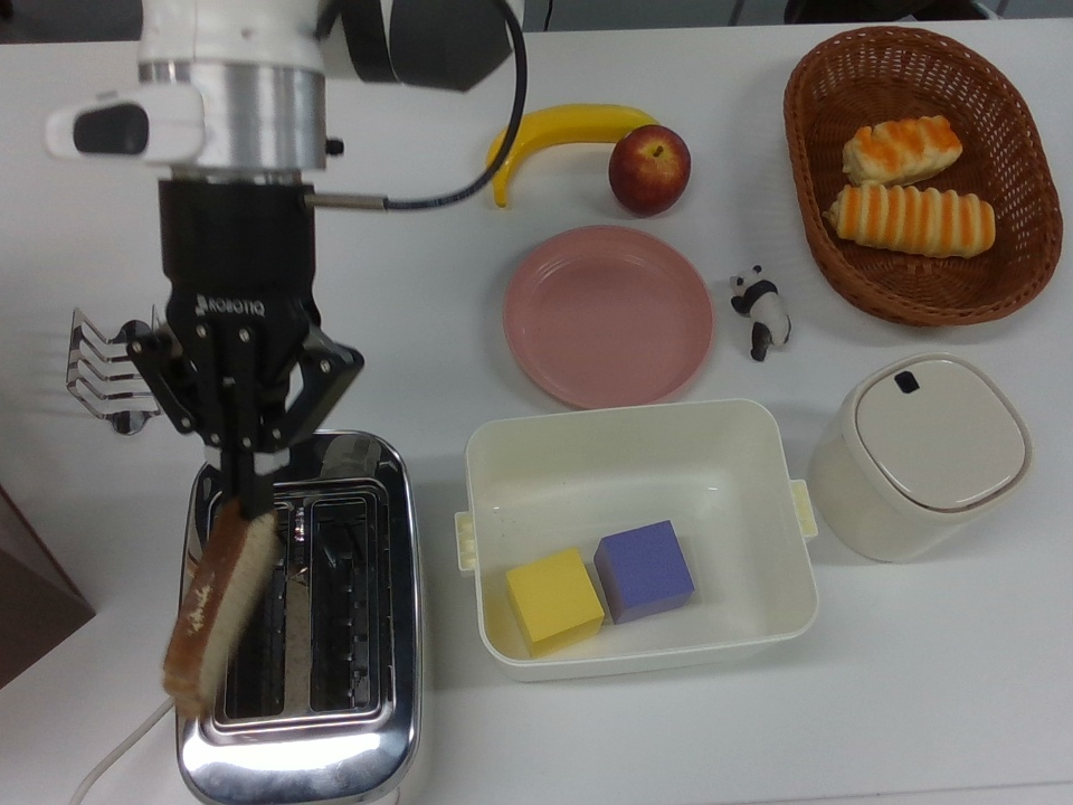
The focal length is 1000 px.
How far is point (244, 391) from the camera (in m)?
0.50
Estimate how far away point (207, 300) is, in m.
0.51
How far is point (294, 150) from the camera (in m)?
0.47
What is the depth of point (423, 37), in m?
0.53
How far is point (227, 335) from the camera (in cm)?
50.7
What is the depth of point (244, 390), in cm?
50.3
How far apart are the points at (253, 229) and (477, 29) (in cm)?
16.4
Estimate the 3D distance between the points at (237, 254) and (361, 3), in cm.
15.4
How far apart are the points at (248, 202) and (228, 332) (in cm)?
7.2
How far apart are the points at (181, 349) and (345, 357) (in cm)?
10.0
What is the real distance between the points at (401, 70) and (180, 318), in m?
0.18
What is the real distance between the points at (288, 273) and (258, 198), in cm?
3.9
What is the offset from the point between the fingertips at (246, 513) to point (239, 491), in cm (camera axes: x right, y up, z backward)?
0.1, 1.3, 1.5
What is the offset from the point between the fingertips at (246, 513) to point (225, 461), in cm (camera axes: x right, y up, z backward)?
-0.7, 2.9, 1.5
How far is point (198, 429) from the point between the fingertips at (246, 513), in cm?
5.2
